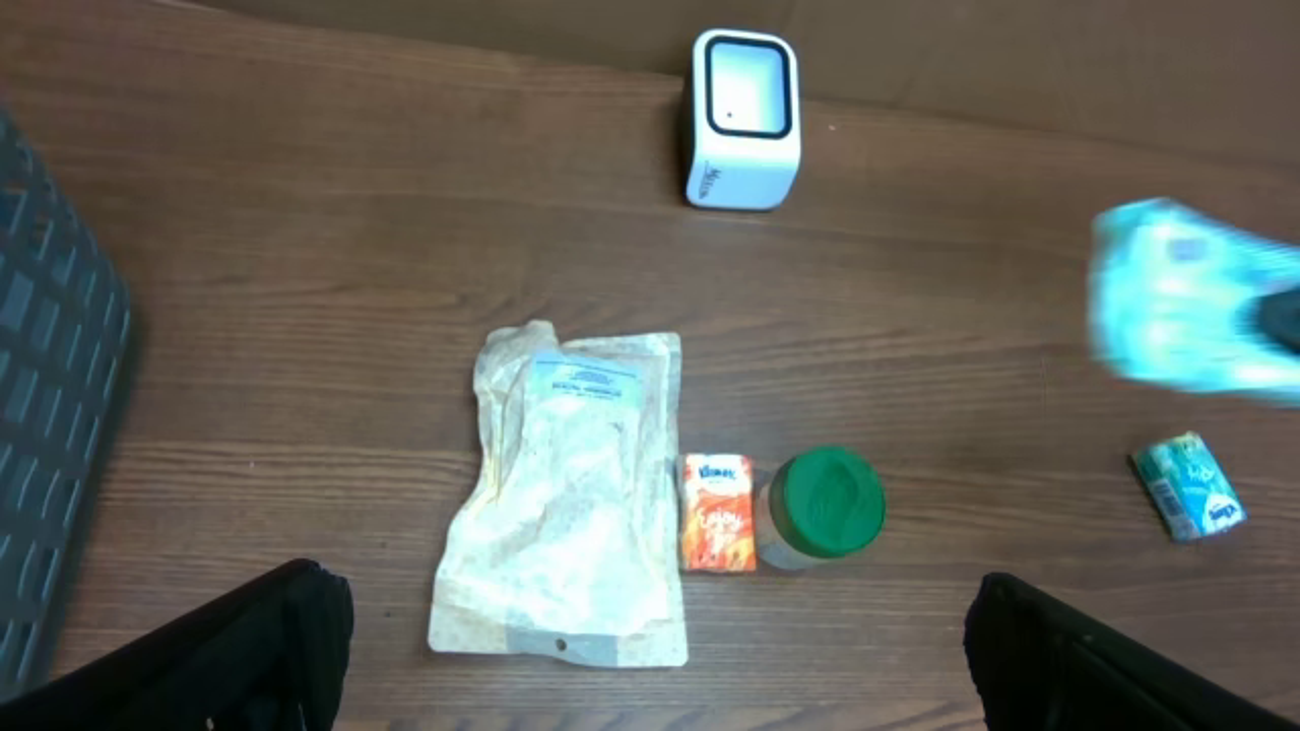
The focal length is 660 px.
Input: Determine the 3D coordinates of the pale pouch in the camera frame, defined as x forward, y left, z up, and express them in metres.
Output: [0.403, 0.058, -0.133]
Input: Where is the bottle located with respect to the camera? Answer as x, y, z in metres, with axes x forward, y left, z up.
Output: [0.392, -0.099, -0.083]
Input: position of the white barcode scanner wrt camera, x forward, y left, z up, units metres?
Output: [0.527, -0.072, 0.224]
